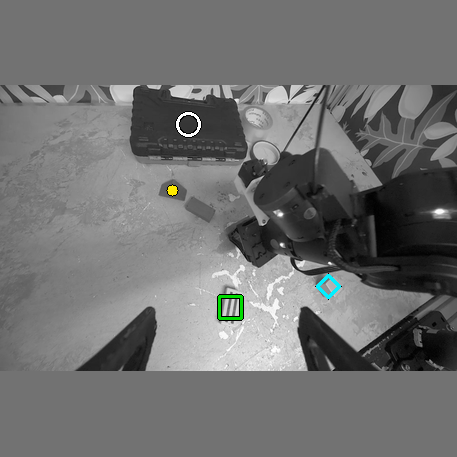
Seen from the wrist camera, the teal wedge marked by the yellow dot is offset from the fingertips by 11 centimetres to the left.
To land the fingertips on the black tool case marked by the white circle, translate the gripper 9 centimetres to the left, 12 centimetres up and 38 centimetres forward.
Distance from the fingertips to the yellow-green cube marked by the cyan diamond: 32 centimetres.
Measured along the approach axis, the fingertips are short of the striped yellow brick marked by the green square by 14 centimetres.
